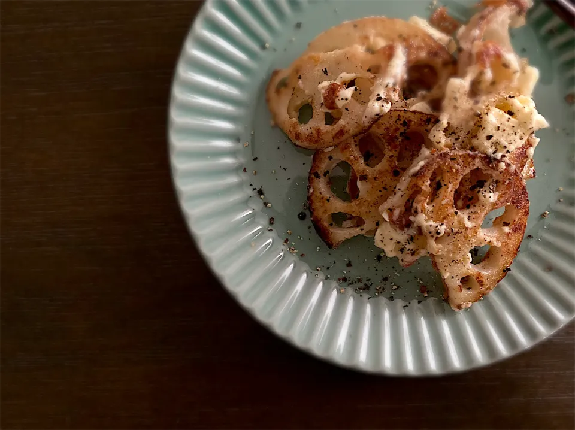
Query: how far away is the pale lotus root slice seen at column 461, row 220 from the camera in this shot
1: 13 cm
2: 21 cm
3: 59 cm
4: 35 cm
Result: 2
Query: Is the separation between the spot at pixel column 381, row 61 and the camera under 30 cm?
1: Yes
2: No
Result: 1
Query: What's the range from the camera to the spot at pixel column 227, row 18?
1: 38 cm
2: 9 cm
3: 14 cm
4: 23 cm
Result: 4
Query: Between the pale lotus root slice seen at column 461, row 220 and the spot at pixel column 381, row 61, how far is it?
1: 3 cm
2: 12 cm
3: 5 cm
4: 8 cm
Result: 4
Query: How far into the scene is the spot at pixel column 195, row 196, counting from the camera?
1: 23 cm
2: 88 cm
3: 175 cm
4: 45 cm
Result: 1
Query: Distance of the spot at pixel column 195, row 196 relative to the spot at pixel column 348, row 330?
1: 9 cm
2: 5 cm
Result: 1
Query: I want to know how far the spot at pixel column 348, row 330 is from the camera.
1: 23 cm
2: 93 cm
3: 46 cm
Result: 1
